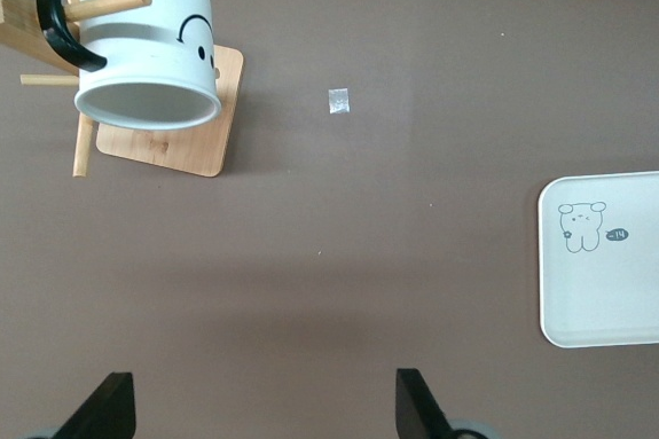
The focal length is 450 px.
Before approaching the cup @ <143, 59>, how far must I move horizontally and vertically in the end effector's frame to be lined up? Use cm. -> 8.2 cm left and 14.5 cm up.
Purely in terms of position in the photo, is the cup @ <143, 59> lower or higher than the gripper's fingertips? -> Higher.
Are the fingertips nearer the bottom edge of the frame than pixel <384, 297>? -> Yes.
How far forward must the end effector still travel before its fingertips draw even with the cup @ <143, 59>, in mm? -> 115 mm.
